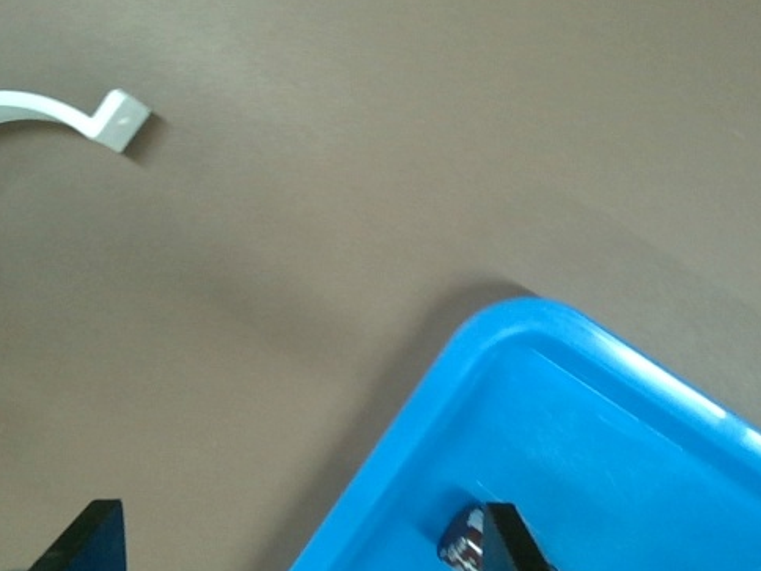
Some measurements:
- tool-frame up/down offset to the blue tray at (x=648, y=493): down: 32 millimeters
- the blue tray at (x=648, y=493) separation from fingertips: 184 millimeters
